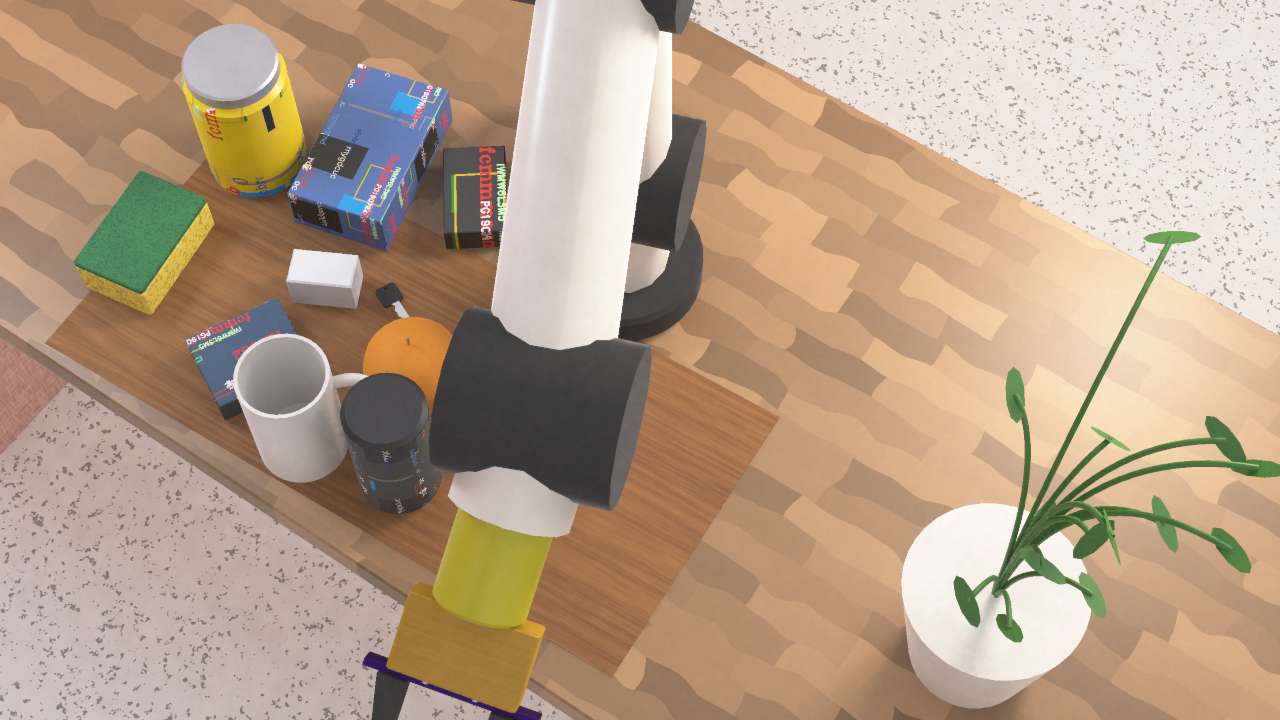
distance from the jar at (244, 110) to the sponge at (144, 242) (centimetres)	14
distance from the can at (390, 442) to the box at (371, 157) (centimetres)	32
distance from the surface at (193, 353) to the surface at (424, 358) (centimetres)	20
